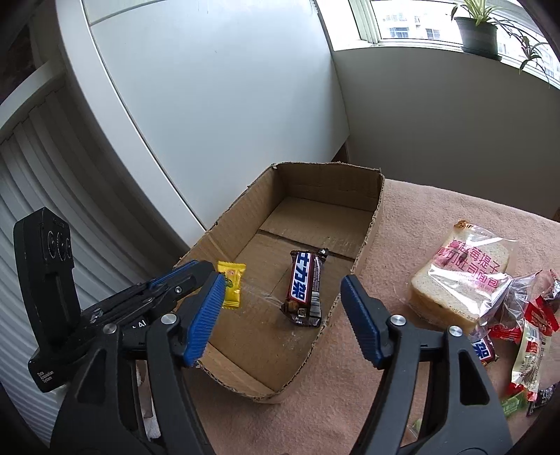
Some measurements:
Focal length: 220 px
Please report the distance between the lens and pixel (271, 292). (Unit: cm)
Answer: approx. 23.3 cm
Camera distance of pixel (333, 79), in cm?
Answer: approx. 56.3 cm
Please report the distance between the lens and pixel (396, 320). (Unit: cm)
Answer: approx. 7.1 cm
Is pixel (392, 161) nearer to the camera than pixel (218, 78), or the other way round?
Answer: pixel (218, 78)
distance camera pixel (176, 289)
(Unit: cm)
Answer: approx. 13.4 cm
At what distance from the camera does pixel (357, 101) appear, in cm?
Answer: approx. 61.1 cm
